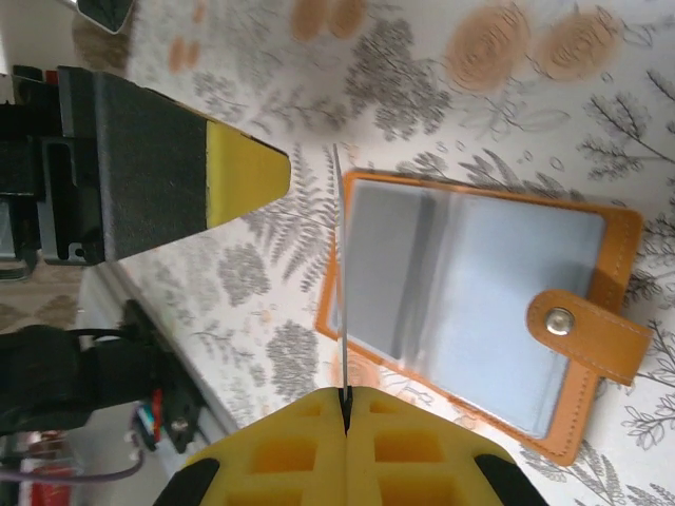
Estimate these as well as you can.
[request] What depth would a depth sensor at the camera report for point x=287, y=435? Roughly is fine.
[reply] Depth: 70 mm.
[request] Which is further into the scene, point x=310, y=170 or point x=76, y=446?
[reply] It would be point x=76, y=446.
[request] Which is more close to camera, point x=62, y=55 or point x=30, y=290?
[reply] Going with point x=62, y=55.
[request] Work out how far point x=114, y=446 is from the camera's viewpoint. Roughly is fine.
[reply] 547 mm or so.
